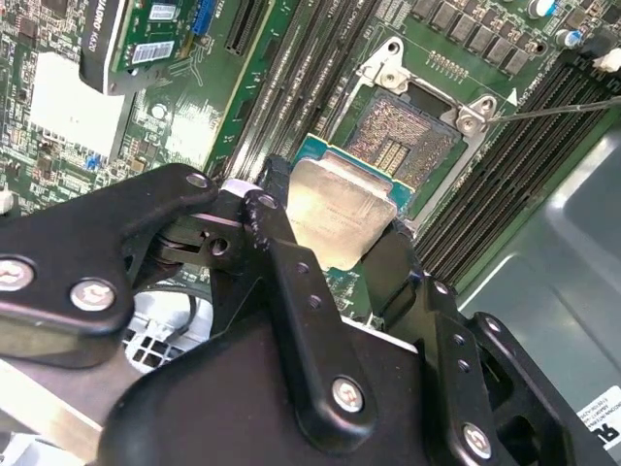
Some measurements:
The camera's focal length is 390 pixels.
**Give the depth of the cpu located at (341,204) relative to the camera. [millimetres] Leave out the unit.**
141

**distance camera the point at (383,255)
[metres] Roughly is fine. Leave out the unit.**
0.14

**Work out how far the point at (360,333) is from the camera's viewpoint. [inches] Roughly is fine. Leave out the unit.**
3

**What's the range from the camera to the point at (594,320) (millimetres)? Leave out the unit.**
162

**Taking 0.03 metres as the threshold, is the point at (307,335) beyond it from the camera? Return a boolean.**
true

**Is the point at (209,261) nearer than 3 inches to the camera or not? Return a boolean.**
false

